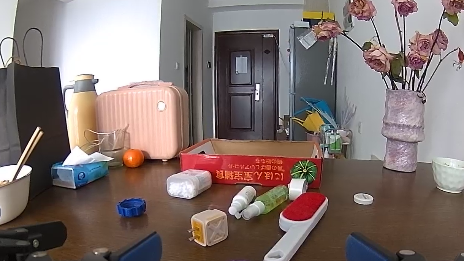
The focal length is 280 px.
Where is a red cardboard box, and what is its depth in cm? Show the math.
Pixel: (267, 163)
Edges: (180, 159), (322, 165)
Apparent size = √((322 − 180)² + (165 − 159)²) = 142 px
Real size ≈ 32.1 cm
Depth = focal length × real size / apparent size = 280 × 32.1 / 142 = 63.3 cm
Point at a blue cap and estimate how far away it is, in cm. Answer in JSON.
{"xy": [130, 208], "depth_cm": 45.2}
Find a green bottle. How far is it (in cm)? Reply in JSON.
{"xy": [276, 195], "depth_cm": 50.6}
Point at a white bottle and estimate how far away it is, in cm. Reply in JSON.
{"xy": [244, 197], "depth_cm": 50.0}
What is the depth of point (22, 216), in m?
0.421
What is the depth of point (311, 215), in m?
0.419
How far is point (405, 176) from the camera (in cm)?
69.8
